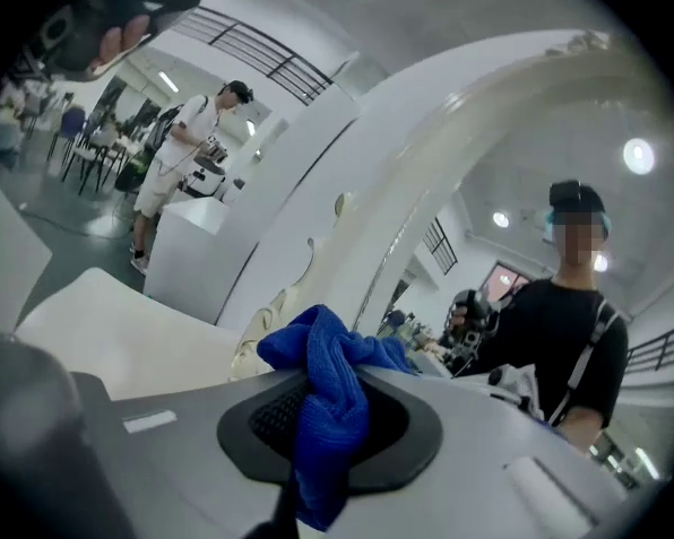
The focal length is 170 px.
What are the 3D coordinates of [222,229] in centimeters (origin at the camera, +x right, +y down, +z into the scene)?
(-67.6, -24.0, 88.6)

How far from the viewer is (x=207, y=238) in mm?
857

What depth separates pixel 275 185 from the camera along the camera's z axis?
0.902 m

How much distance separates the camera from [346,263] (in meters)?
0.133

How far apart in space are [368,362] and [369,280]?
62 millimetres

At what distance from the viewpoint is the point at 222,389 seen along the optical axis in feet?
0.184

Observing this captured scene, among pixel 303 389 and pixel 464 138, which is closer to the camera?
pixel 303 389

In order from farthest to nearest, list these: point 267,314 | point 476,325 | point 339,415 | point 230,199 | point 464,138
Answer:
point 230,199 > point 476,325 > point 267,314 > point 464,138 > point 339,415

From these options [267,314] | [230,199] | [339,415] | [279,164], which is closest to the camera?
[339,415]

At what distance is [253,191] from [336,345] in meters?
1.035

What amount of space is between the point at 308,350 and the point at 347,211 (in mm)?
127

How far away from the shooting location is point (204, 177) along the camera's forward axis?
1.612 metres

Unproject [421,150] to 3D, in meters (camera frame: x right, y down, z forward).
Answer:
(0.081, -0.114, 0.138)

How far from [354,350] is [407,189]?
0.139 meters

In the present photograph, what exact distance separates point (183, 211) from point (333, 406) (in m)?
1.259

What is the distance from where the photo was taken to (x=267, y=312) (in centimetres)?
21.8

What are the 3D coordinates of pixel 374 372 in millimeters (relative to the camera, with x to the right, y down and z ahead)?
(22, 57, 86)

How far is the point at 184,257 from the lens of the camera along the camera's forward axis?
0.825m

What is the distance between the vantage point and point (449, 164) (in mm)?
140

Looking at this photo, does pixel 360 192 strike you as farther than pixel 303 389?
Yes

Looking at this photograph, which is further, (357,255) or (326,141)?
(326,141)

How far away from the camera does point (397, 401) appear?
0.193 ft

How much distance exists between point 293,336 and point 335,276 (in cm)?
5.7
